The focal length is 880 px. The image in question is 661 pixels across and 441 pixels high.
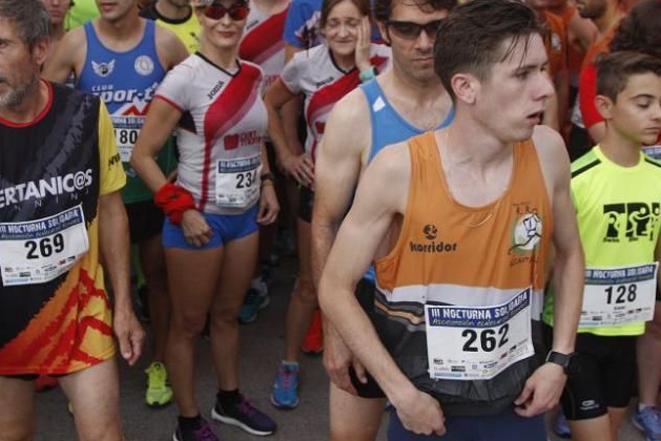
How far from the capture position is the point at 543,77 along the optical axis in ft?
6.97

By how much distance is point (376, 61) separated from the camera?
3962 mm

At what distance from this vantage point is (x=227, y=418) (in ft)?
13.0

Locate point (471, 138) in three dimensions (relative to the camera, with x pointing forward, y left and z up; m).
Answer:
(2.19, -0.35, 0.20)

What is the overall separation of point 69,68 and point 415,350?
2.46 m

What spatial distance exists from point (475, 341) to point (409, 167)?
474mm

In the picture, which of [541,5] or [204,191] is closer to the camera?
[204,191]

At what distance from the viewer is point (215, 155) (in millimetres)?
3643

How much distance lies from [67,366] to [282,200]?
3130 mm

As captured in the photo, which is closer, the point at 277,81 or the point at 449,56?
the point at 449,56

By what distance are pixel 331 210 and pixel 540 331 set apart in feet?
2.28

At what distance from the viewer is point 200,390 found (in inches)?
169

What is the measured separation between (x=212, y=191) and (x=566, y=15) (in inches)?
141

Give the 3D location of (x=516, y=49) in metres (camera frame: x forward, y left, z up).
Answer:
(2.09, -0.44, 0.41)

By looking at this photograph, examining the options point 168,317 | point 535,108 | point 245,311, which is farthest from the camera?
point 245,311

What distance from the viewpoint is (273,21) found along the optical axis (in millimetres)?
5278

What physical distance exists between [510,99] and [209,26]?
6.03 ft

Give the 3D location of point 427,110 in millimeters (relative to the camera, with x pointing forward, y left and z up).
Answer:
(2845, -312, 355)

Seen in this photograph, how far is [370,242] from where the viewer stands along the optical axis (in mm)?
2203

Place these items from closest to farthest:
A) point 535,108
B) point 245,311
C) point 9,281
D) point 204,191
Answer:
point 535,108 < point 9,281 < point 204,191 < point 245,311

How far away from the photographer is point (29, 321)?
2653mm

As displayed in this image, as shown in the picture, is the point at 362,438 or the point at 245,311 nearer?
the point at 362,438

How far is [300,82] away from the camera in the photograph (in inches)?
160
